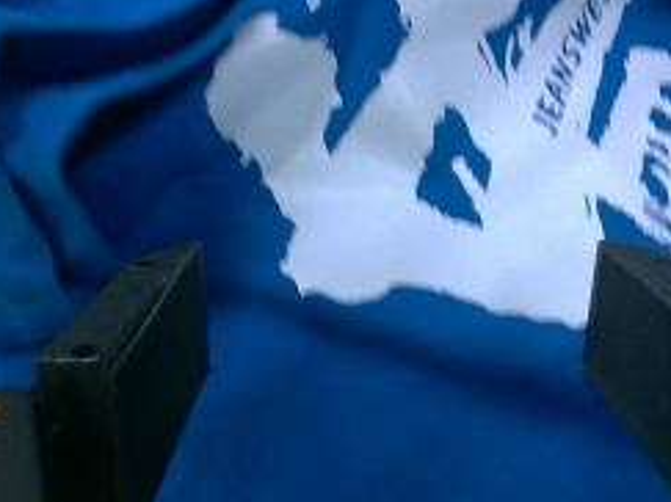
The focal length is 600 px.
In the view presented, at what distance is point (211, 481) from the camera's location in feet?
0.322

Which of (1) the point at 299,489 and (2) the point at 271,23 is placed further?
(2) the point at 271,23

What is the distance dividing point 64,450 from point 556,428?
0.075 m

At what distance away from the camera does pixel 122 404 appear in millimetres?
68

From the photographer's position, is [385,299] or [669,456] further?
[385,299]

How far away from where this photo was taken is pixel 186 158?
0.124 m

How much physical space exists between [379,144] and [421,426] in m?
0.065

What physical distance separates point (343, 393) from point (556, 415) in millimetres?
36

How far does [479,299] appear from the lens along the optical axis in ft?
0.360

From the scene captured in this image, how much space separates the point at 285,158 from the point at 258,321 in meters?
0.039

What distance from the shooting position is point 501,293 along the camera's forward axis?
111mm

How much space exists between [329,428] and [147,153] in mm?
69

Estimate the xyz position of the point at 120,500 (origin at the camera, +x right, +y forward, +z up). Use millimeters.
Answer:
(-24, 69, -28)

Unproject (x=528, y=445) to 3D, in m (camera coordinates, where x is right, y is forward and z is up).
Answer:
(0.035, 0.109, -0.036)

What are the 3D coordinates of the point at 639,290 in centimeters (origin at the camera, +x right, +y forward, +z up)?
(4.1, 8.0, -0.5)

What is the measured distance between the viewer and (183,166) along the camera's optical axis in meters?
0.124

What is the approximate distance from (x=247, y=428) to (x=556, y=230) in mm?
74

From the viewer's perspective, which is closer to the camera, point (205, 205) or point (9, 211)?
point (9, 211)

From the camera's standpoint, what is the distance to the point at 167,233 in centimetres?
12.5

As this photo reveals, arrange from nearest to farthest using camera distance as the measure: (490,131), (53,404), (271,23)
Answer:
(53,404), (271,23), (490,131)

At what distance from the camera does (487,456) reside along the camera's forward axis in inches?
4.41

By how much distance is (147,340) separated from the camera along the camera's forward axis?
0.245 ft

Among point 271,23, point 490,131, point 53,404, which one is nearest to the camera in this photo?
point 53,404
